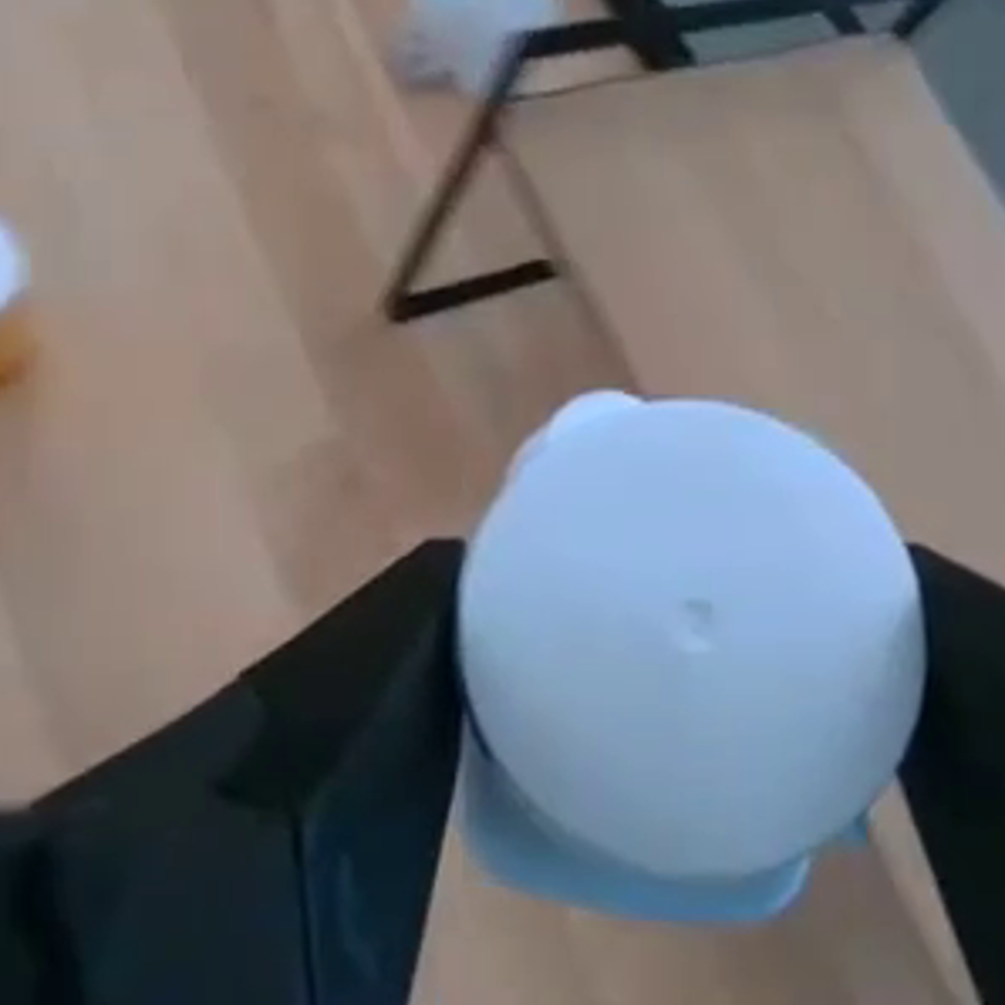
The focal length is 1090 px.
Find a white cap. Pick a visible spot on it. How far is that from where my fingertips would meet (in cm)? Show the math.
Where the fingertips would meet: pixel (672, 585), depth ≈ 10.9 cm
White cap: pixel (686, 588), depth ≈ 8.9 cm
Ahead = object depth - fingertip depth = 8.9 - 10.9 = -2.0 cm
Right of the fingertips ≈ -0.1 cm
Down from the fingertips ≈ -0.3 cm
Straight-line distance = sqrt(ahead^2 + right^2 + down^2) = sqrt((-2.0)^2 + (-0.1)^2 + (-0.3)^2) = 2.0 cm
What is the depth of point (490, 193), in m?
0.533
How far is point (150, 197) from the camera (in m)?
0.469
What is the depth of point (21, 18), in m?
0.482
